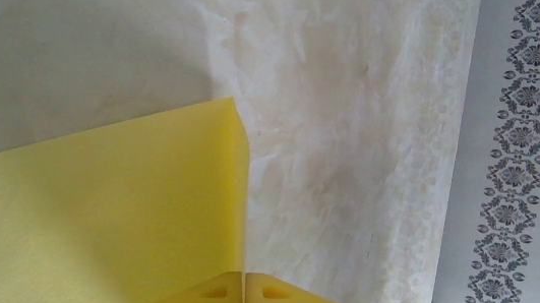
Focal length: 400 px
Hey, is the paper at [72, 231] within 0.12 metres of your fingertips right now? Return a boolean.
True
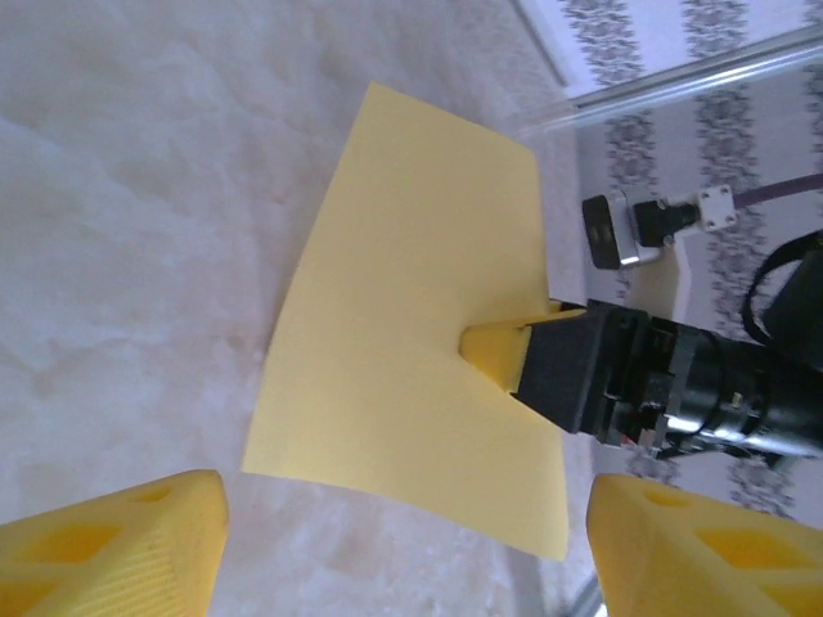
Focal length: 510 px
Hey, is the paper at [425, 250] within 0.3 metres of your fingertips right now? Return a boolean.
True
